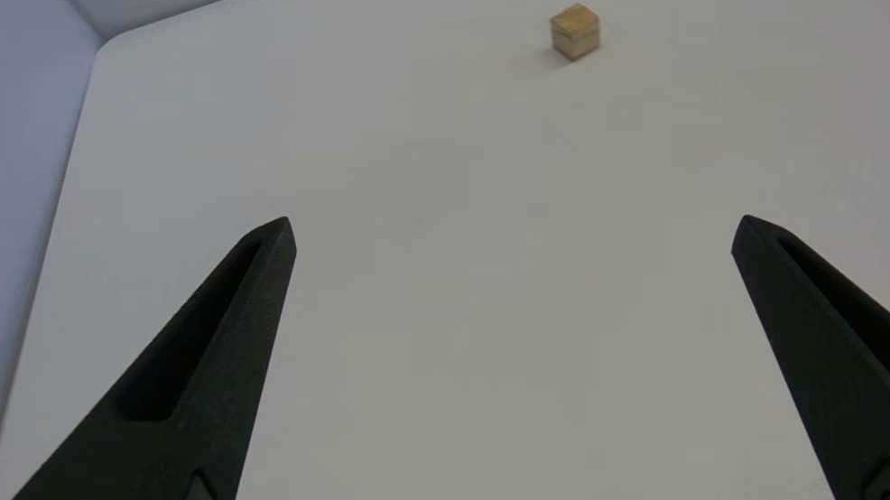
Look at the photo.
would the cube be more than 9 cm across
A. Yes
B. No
B
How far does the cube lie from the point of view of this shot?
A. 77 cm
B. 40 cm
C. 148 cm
B
